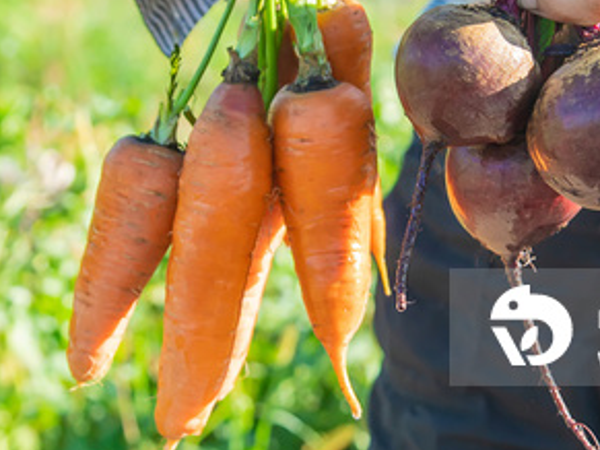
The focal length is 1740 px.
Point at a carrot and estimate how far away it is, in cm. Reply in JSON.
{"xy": [213, 252], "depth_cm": 89.9}
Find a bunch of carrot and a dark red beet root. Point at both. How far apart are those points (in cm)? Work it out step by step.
Bunch of carrot: at (242, 205), depth: about 88.4 cm
Dark red beet root: at (460, 91), depth: about 75.5 cm
Offset across the image: about 10.5 cm
Depth offset = 88.4 - 75.5 = 12.9 cm
Straight-line distance = sqrt(offset across the image^2 + depth offset^2) = sqrt(10.5^2 + 12.9^2) = 16.6 cm
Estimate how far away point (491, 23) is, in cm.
76.1
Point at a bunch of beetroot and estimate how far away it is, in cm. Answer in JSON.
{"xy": [547, 139], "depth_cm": 74.4}
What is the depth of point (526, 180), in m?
0.777
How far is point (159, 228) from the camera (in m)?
0.920
